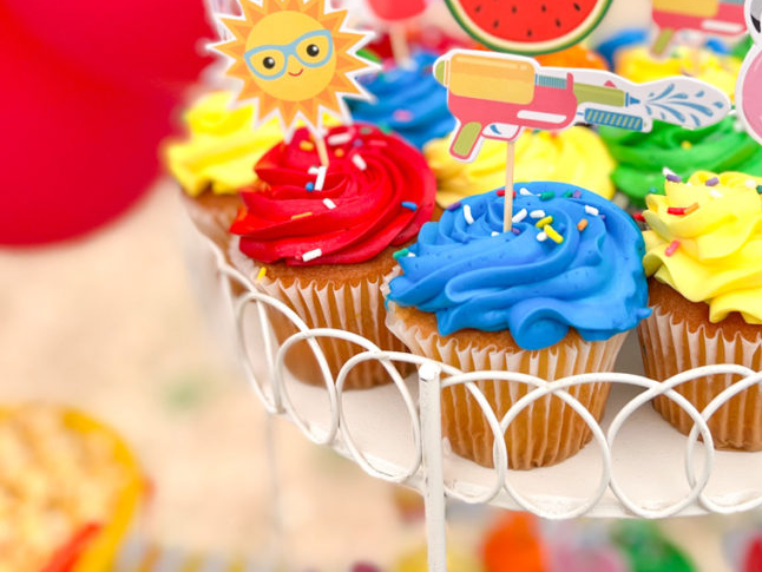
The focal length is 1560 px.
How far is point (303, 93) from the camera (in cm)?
43.9
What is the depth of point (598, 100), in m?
0.416
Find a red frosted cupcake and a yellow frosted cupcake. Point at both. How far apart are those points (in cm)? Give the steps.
Red frosted cupcake: pixel (334, 236), depth ~ 45.3 cm
Yellow frosted cupcake: pixel (749, 298), depth ~ 42.8 cm
Difference across the image ~ 11.7 cm
Depth difference = 45.3 - 42.8 = 2.5 cm
Straight-line distance = sqrt(difference across the image**2 + depth difference**2) = sqrt(11.7**2 + 2.5**2) = 12.0 cm
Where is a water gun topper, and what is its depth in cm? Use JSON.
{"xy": [560, 99], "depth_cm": 41.6}
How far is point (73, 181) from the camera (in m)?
0.588
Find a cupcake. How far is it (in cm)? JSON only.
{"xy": [521, 310], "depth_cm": 41.5}
